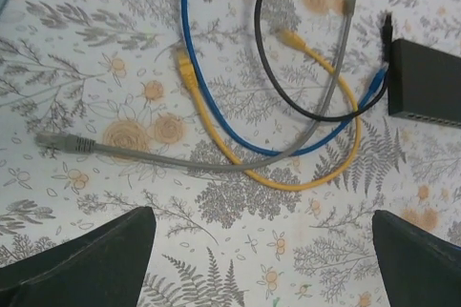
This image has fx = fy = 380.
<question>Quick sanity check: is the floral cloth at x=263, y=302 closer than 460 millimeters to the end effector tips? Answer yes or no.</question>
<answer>Yes.</answer>
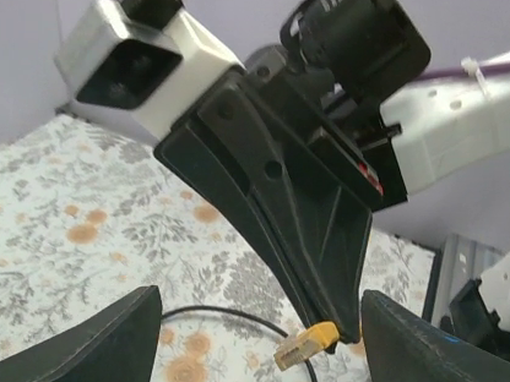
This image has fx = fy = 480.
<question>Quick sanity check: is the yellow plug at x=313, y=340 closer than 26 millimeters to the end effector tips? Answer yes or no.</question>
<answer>No.</answer>
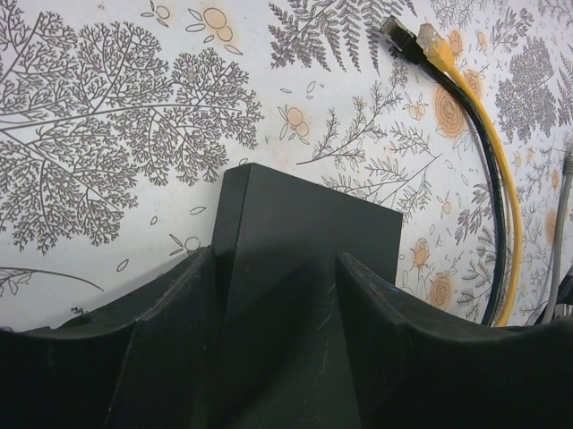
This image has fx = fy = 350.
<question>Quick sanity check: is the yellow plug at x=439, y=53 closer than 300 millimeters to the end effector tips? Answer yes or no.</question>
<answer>Yes.</answer>
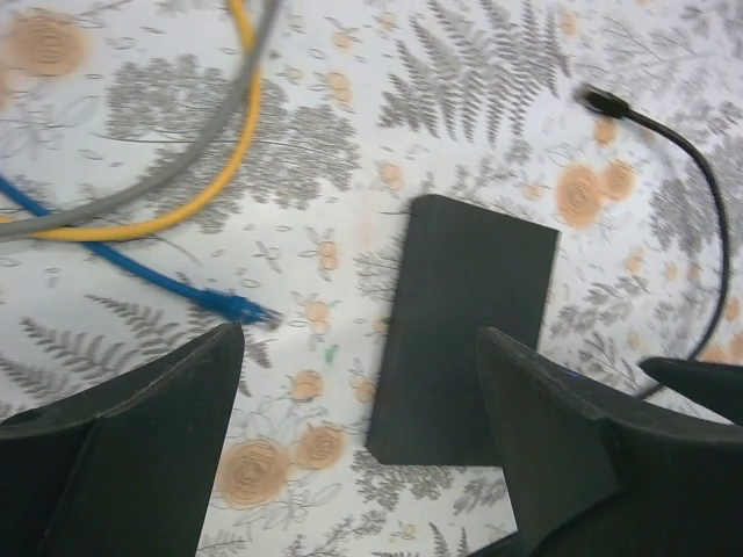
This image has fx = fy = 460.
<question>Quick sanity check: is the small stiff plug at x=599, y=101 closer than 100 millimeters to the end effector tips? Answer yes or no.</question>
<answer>No.</answer>
